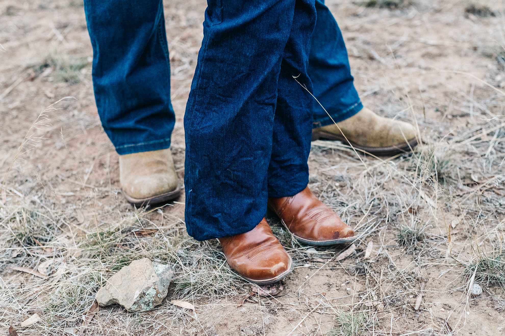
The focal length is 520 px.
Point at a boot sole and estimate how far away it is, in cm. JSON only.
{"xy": [364, 148], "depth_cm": 148.8}
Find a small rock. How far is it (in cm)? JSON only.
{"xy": [137, 286], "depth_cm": 106.5}
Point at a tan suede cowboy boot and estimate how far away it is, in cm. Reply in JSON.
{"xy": [370, 133], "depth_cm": 146.1}
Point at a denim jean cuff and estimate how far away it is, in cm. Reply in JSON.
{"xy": [143, 146], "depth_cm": 136.8}
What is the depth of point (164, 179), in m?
1.33
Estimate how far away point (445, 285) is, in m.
1.09
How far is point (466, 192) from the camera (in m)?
1.32
